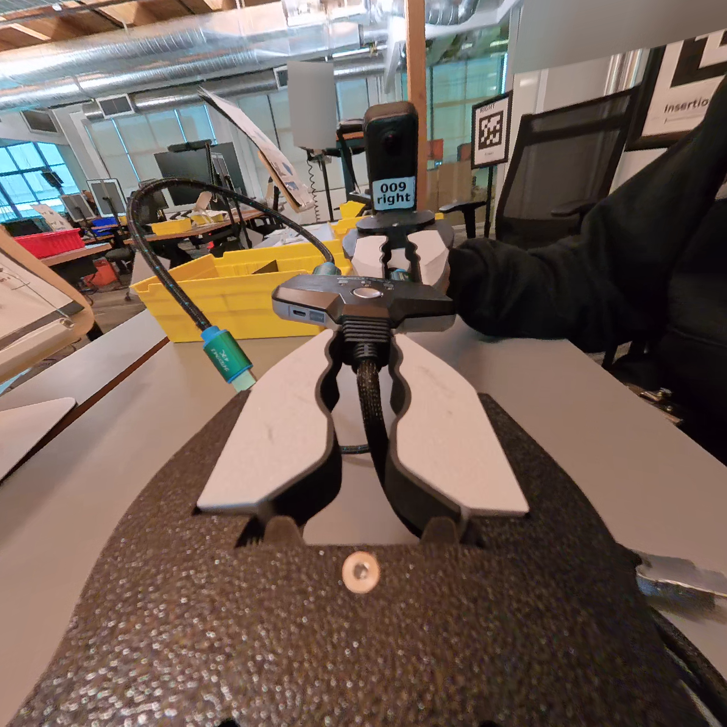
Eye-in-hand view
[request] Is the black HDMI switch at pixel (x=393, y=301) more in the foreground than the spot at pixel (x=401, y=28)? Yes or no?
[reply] yes
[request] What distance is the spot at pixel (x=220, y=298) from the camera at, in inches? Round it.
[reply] Somewhere near 18 inches.
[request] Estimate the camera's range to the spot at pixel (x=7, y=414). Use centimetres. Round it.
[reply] Its depth is about 38 centimetres.
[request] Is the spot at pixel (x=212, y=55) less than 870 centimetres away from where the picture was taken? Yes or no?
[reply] yes
